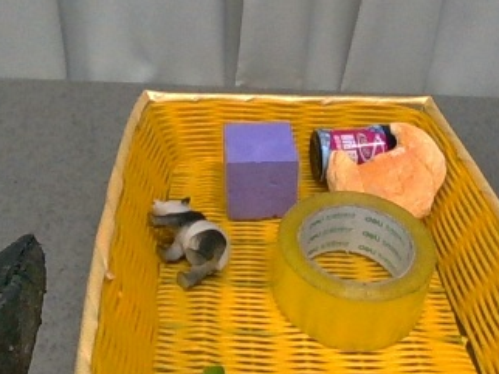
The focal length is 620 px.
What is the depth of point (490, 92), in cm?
74.4
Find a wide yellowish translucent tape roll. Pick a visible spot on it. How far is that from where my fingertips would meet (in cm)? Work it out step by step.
Where the fingertips would meet: pixel (302, 258), depth ≈ 10.2 cm
Wide yellowish translucent tape roll: pixel (352, 315), depth ≈ 39.8 cm
Ahead = object depth - fingertip depth = 39.8 - 10.2 = 29.6 cm
Right of the fingertips ≈ 6.2 cm
Down from the fingertips ≈ 9.1 cm
Distance = sqrt(ahead^2 + right^2 + down^2) = sqrt(29.6^2 + 6.2^2 + 9.1^2) = 31.6 cm
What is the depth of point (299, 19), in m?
0.677
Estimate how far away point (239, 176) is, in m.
0.495
